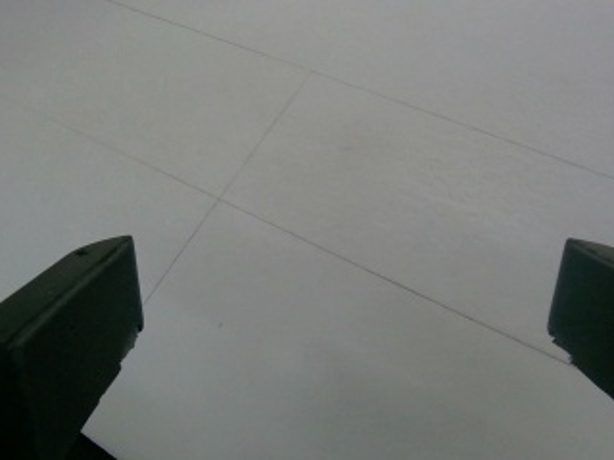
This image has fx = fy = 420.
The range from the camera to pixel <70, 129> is 22cm.
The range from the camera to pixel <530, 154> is 20cm.
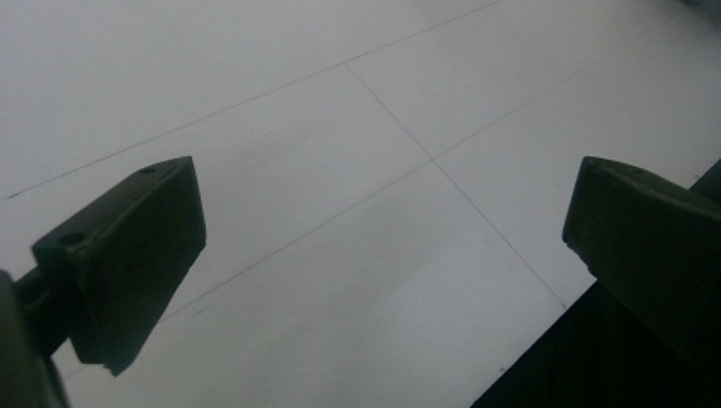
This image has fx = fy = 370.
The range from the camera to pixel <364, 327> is 17cm.
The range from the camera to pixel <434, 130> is 23cm.
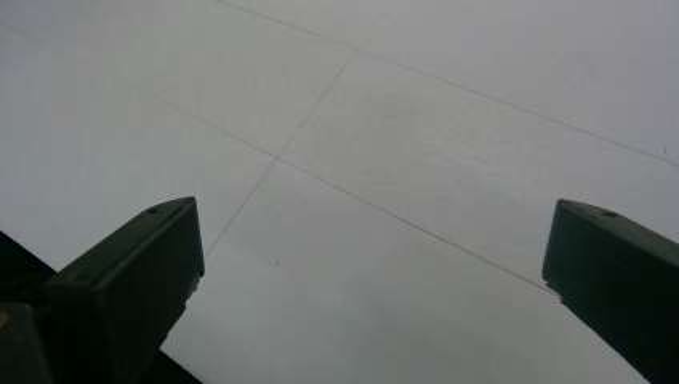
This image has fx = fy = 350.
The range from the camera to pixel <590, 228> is 8cm.
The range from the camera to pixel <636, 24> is 22cm.
